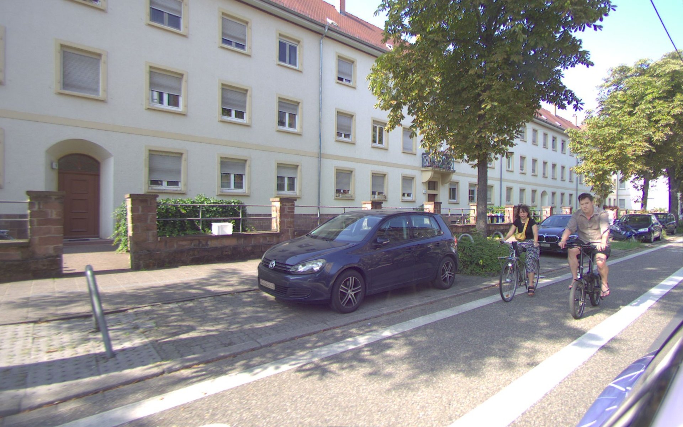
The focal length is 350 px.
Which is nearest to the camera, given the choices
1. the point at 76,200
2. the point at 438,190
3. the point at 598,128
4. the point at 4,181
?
the point at 4,181

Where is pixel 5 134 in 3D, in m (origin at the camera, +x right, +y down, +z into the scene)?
(-10.00, -2.18, 10.65)

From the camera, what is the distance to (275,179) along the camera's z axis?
16.5 metres

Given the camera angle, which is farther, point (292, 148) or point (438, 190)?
point (438, 190)

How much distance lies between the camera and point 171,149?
13.7m

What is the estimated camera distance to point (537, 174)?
1396 inches

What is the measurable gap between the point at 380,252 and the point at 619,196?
65911 mm

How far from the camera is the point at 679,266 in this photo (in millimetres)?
9726

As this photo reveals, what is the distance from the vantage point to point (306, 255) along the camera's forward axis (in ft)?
16.7

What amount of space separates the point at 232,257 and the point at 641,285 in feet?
29.5

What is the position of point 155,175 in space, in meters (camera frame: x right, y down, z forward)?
(-6.90, -1.24, 13.45)

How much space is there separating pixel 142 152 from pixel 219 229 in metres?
6.54

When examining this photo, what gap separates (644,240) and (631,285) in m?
15.4

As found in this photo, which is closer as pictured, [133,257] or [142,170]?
[133,257]

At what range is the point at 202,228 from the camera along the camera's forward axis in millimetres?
9100

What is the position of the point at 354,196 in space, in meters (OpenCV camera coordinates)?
(1.01, -0.69, 19.76)

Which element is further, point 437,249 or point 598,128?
point 598,128

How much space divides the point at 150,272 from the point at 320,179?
11624 mm

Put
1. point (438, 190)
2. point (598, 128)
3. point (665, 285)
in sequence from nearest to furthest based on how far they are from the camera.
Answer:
point (665, 285) < point (598, 128) < point (438, 190)

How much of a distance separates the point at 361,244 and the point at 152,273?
4.48m

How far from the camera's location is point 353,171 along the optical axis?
64.6 ft

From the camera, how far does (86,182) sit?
12.5m

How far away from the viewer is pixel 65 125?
38.0ft
